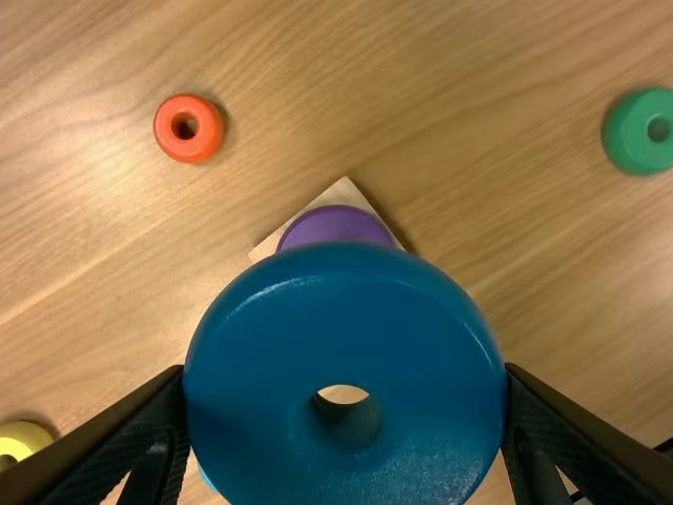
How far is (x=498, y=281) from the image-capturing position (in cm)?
30.0

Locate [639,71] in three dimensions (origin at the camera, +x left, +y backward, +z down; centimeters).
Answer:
(-21.1, -28.7, -12.7)

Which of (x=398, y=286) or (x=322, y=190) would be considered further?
(x=322, y=190)

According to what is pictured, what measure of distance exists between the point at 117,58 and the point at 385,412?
294 millimetres

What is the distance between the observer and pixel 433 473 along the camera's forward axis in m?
0.081

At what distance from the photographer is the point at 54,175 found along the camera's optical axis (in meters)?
0.277

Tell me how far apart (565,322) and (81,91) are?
0.378 metres

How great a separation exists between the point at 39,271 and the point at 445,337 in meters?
0.310

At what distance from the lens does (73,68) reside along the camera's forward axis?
26.9 cm

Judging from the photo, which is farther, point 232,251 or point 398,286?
point 232,251

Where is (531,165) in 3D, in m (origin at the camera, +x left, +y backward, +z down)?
(-0.136, -0.291, -0.060)

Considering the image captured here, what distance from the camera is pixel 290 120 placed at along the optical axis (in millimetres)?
280

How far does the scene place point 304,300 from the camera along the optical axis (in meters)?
0.073

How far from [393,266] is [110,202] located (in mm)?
268

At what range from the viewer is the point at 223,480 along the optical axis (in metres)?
0.082

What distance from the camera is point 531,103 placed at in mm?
286
